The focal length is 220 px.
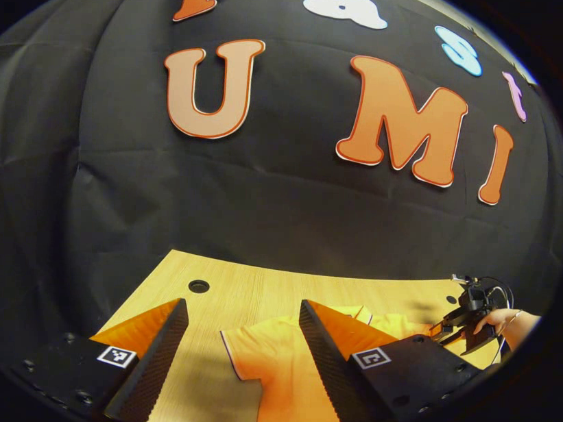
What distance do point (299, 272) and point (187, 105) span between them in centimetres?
63.7

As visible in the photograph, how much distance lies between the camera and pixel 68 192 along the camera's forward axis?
0.423 m

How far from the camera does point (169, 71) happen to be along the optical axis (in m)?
0.409

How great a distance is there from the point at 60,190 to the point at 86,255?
10.39 inches

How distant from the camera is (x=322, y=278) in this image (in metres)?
0.654

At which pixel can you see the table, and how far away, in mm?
[246,286], 549 mm

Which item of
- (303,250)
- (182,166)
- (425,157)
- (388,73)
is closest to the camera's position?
(388,73)

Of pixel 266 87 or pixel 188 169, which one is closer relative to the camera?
pixel 266 87

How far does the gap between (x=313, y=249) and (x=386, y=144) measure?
0.379 m

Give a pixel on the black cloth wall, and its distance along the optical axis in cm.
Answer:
(253,199), 56.0 cm

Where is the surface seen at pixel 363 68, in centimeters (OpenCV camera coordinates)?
(20.8, -36.9, 38.3)

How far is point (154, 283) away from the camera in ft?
1.509

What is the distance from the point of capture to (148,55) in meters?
0.370

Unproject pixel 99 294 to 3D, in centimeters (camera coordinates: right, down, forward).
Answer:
(-64.4, 35.6, 53.8)

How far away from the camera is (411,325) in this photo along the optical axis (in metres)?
0.401

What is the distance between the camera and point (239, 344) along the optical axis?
1.183 ft

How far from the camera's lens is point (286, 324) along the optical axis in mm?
441

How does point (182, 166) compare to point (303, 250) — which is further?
point (303, 250)

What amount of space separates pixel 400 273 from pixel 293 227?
423 millimetres
